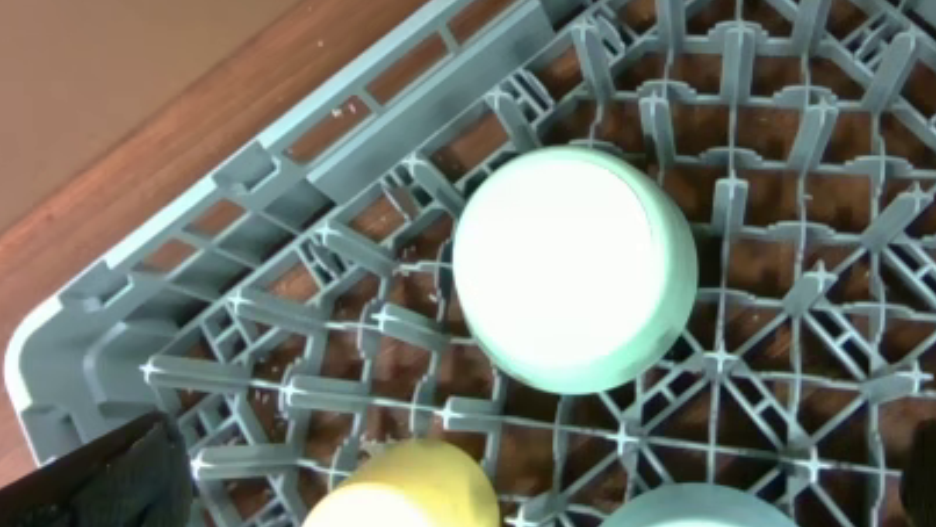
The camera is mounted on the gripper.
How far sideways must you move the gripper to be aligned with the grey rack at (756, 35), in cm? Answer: 11.1cm right
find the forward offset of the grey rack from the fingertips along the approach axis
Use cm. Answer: 33.0cm
